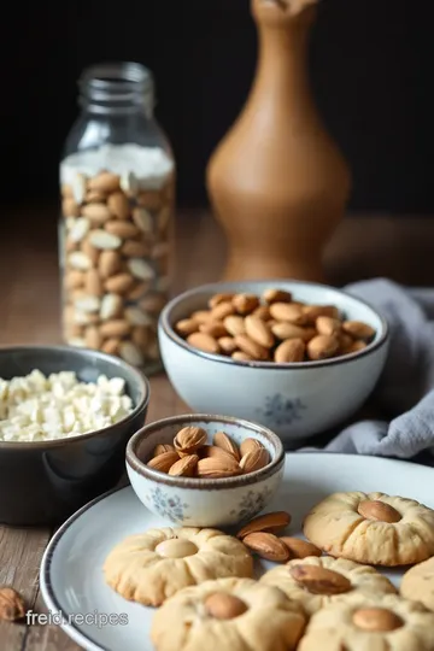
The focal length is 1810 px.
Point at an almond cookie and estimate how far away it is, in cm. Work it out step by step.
Position in the image: (172, 562)
Edges: (104, 573), (247, 551)
Size in pixels = √((247 − 104)² + (573 − 551)²) = 145 px
Real size ≈ 6.1 cm
Depth = focal length × real size ÷ size in pixels = 1810 × 6.1 ÷ 145 = 76.1 cm
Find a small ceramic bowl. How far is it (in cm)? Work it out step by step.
Position in the image: (275, 382)
Edges: (164, 358), (379, 375)
Size in pixels = √((379 − 164)² + (375 − 358)²) = 216 px
Real size ≈ 10.5 cm
Depth = focal length × real size ÷ size in pixels = 1810 × 10.5 ÷ 216 = 88.0 cm
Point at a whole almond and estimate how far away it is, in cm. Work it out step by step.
Position in the image: (320, 579)
Edges: (289, 570), (351, 587)
Size in pixels = √((351 − 289)² + (587 − 570)²) = 64 px
Real size ≈ 2.6 cm
Depth = focal length × real size ÷ size in pixels = 1810 × 2.6 ÷ 64 = 73.5 cm
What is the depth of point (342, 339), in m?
0.904
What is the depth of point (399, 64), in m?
1.255
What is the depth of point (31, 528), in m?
0.824
